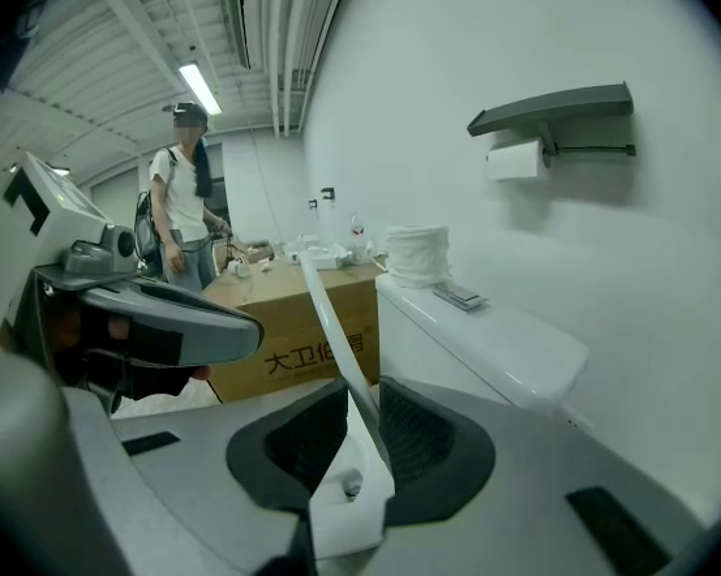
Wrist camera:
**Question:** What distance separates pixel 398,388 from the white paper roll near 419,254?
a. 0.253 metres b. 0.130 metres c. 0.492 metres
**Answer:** a

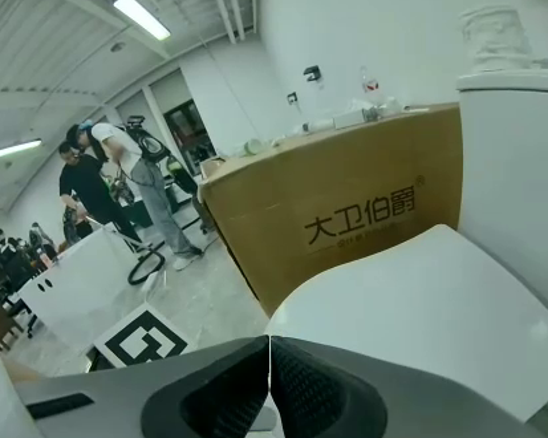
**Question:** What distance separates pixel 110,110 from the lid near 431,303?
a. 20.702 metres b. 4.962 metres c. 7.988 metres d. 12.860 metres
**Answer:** b

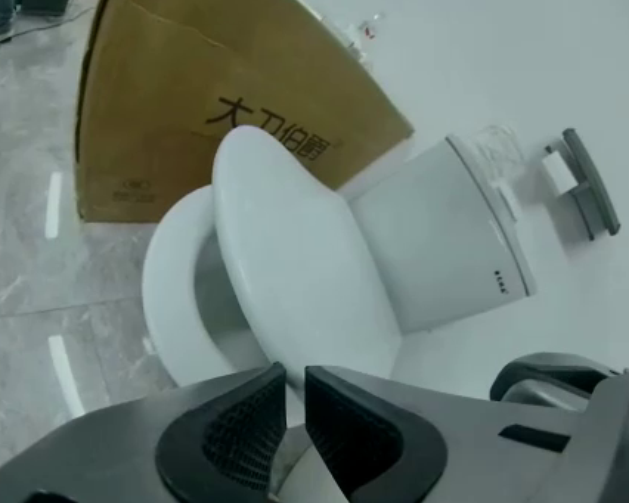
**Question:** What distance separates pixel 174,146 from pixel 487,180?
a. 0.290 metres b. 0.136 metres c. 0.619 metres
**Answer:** c

